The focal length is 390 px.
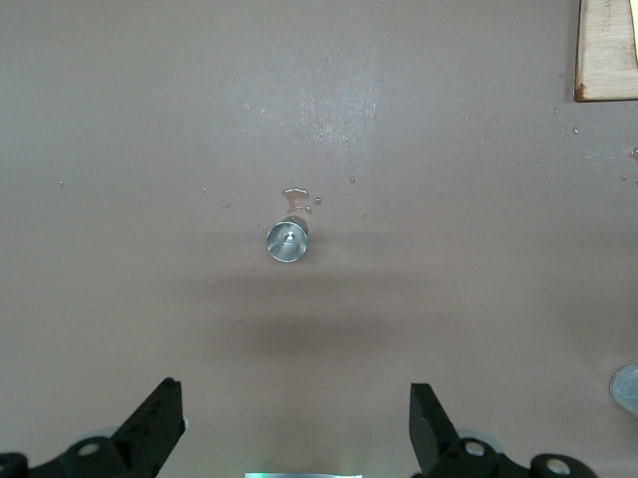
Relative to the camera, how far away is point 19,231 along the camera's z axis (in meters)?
0.568

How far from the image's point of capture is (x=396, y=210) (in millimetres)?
565

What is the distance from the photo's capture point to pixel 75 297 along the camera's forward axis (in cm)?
58.6

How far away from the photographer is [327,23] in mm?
521

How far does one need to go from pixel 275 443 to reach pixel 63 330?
381 mm

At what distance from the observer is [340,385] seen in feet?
2.011

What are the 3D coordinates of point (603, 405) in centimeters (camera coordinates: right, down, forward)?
(45.5, 26.3, 62.0)

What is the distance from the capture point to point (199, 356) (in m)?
0.603

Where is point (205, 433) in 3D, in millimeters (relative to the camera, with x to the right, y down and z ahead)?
(-190, 311, 626)

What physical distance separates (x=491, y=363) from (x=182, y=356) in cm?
48.7

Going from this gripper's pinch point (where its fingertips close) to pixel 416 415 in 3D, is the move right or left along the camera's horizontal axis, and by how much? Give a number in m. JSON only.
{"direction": "right", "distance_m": 0.046}

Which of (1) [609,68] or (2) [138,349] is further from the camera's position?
(2) [138,349]

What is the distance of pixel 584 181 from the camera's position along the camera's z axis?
0.557m

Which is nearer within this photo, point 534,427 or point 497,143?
point 497,143

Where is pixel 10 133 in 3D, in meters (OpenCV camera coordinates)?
(-0.443, -0.156, 0.544)

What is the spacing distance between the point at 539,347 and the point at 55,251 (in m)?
0.757

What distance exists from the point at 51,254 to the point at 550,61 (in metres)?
0.771

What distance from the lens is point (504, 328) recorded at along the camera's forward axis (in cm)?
59.7

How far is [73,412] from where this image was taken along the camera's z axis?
2.029 ft

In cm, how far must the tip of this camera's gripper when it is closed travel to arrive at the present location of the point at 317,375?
46.9

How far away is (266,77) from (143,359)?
467 millimetres

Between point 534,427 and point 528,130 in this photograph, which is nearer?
point 528,130

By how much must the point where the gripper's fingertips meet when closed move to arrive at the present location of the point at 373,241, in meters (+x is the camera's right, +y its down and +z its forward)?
(0.086, -0.065, 0.409)

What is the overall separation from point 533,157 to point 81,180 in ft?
2.148

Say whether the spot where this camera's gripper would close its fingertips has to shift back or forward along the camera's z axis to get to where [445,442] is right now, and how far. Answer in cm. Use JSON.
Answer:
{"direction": "back", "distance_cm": 5.2}
